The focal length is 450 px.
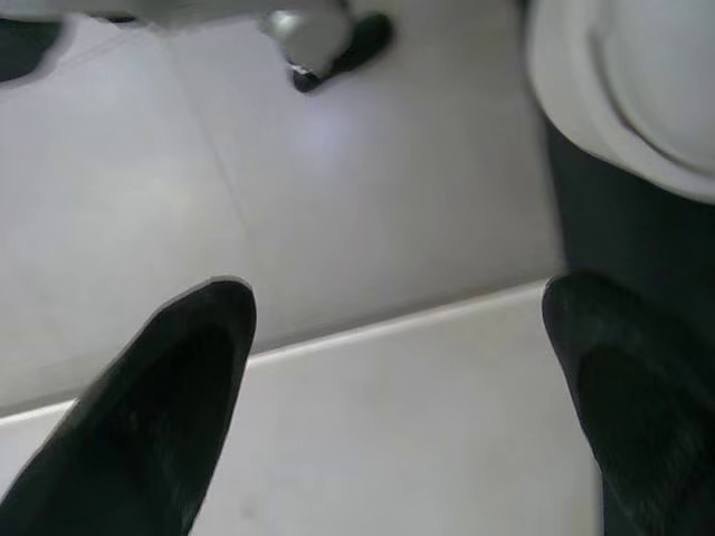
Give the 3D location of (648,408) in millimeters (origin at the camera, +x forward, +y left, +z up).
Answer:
(66, -43, -21)

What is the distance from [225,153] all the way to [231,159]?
0.014 metres

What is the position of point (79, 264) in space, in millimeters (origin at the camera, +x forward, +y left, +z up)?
(884, 537, -6)

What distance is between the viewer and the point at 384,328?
802mm

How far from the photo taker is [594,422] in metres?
0.079

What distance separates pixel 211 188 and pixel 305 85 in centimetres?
24.3

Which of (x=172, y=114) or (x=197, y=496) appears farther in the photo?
(x=172, y=114)

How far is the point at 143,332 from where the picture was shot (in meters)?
0.074

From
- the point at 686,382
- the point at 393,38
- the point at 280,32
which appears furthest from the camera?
the point at 393,38

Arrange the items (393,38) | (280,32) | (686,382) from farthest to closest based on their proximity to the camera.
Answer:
(393,38)
(280,32)
(686,382)

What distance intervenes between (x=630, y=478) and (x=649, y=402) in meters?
0.014

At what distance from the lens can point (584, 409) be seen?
82mm

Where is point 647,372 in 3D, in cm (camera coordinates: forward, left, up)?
(6.5, -4.2, -1.6)

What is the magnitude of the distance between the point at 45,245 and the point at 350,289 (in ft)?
1.963

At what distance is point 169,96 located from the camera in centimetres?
74.5

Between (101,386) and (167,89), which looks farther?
(167,89)

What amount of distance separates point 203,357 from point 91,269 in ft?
3.105

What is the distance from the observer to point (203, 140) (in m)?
0.765

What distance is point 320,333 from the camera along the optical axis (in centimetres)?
86.4

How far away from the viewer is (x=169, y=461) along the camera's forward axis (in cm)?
6.6

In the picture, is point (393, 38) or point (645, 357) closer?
point (645, 357)

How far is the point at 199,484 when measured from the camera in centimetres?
7.3
